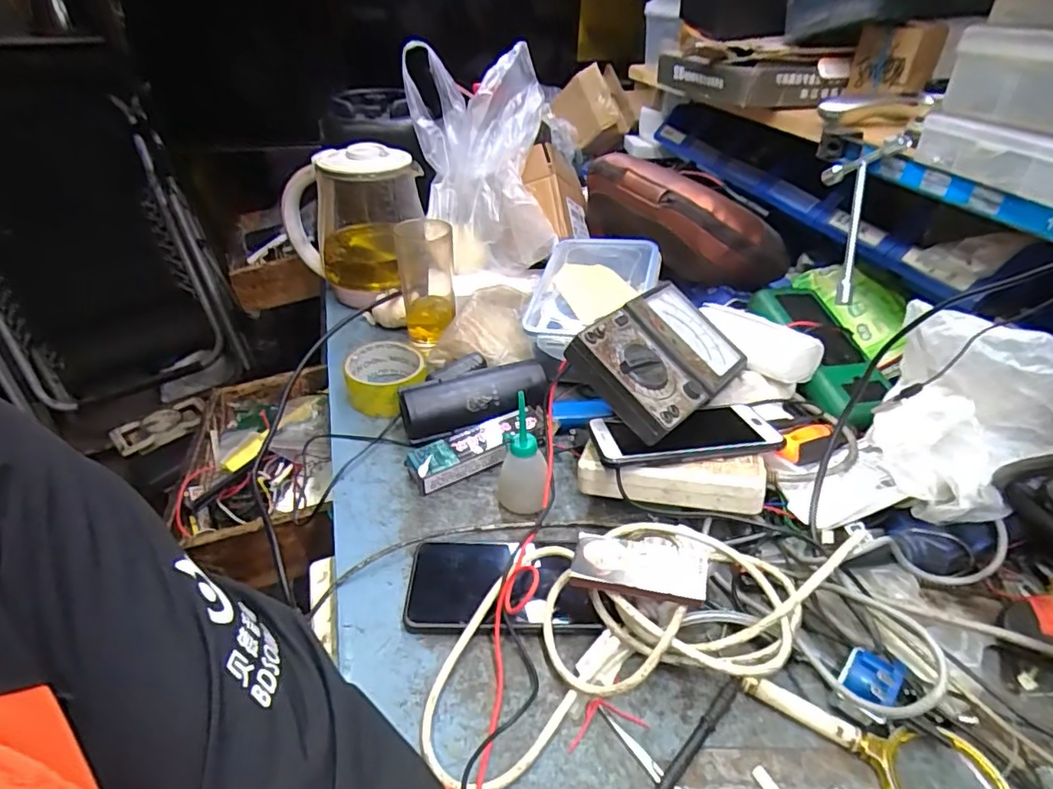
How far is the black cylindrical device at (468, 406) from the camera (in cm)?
58.1
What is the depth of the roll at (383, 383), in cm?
61.6
